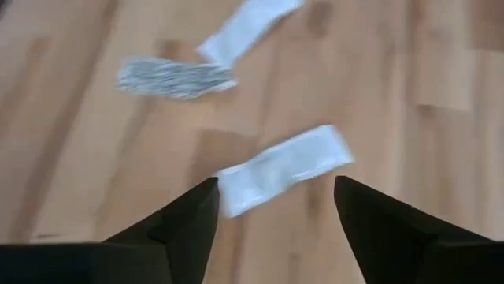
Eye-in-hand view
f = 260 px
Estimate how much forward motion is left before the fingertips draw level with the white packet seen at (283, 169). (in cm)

4.9 centimetres

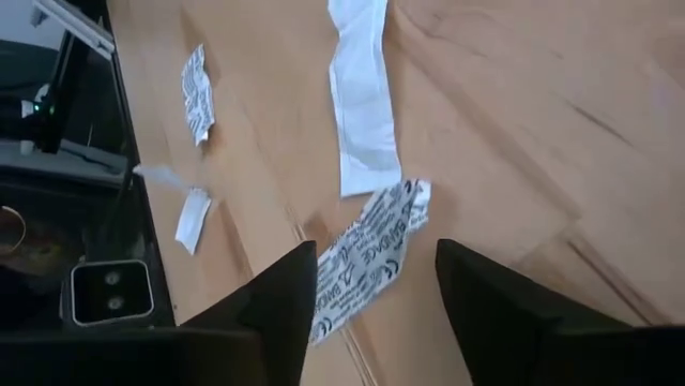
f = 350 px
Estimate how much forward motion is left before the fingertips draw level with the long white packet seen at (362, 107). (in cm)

4.7 centimetres

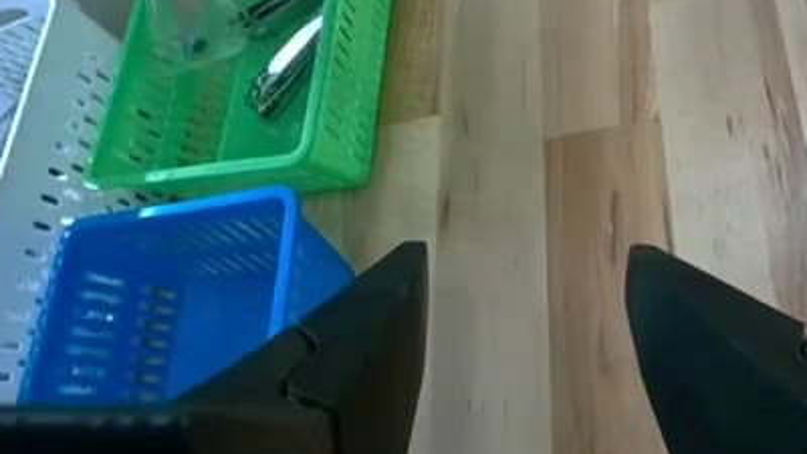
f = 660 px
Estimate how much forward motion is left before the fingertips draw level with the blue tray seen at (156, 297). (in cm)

14.4 centimetres

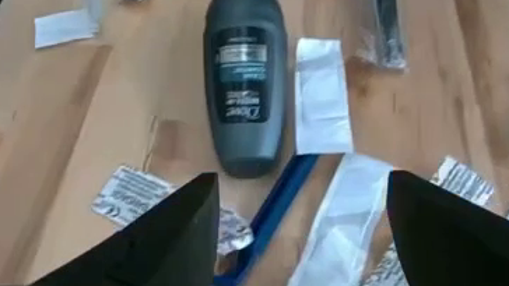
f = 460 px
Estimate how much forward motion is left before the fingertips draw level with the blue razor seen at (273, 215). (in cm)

8.5 centimetres

